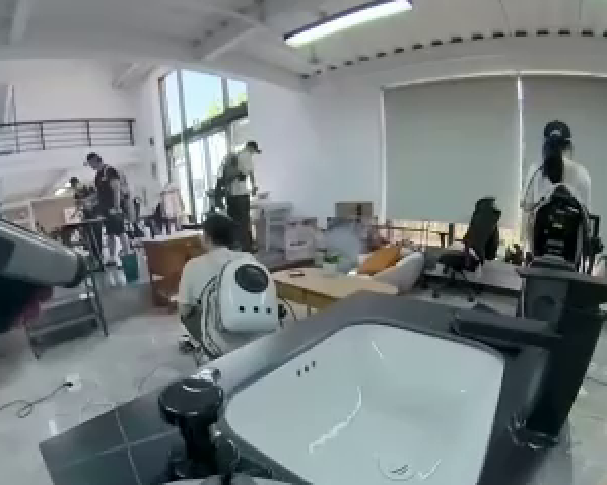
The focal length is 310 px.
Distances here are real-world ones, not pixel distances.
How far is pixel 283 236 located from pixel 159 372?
2.948 metres

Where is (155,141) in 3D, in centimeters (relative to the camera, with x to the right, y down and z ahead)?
(-256.2, -194.7, 519.4)

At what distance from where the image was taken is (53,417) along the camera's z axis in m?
1.113

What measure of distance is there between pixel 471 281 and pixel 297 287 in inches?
92.55

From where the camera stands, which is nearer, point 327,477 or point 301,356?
point 327,477

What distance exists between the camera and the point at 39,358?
5.545 feet

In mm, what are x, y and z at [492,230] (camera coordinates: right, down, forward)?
(2042, -204, 3277)

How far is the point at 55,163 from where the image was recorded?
394.8 centimetres

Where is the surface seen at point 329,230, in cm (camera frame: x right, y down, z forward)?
(34.7, -16.3, 416.4)

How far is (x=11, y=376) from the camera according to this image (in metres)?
1.397

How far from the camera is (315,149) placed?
4.533 metres

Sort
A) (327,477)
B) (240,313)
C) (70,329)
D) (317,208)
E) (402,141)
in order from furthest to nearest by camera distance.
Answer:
1. (317,208)
2. (402,141)
3. (70,329)
4. (240,313)
5. (327,477)

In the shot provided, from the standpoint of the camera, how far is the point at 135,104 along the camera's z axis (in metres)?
4.870

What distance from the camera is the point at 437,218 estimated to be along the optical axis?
154.65 inches

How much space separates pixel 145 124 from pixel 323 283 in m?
4.747

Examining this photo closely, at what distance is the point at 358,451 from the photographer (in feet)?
1.395

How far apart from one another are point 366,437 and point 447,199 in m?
3.874

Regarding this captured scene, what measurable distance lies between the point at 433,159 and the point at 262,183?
8.092ft

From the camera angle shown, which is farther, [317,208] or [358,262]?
[317,208]

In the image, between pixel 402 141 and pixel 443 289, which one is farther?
pixel 402 141

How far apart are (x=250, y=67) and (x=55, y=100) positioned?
3100mm

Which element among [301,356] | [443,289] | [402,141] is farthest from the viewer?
[402,141]

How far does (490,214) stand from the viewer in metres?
3.327
